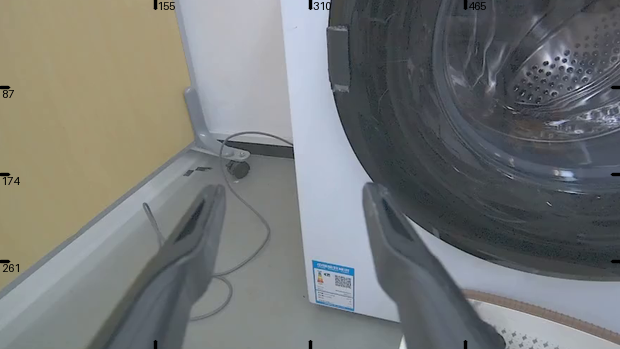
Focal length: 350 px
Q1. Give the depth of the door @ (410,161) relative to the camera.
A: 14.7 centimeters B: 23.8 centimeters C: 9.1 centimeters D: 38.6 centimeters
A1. D: 38.6 centimeters

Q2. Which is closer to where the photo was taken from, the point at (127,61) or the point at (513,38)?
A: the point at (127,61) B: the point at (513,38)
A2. B: the point at (513,38)

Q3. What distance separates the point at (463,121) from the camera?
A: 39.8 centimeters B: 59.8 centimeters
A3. A: 39.8 centimeters

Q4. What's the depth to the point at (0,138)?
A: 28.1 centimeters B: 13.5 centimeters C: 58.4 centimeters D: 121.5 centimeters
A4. C: 58.4 centimeters

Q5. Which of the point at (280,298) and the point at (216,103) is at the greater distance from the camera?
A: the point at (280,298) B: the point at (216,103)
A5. B: the point at (216,103)

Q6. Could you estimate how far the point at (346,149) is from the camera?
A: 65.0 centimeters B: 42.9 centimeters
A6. B: 42.9 centimeters

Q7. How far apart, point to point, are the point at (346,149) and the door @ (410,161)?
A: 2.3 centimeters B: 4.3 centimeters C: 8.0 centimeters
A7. C: 8.0 centimeters

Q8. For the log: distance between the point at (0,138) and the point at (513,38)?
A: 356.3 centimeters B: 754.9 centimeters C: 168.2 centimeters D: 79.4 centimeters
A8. D: 79.4 centimeters

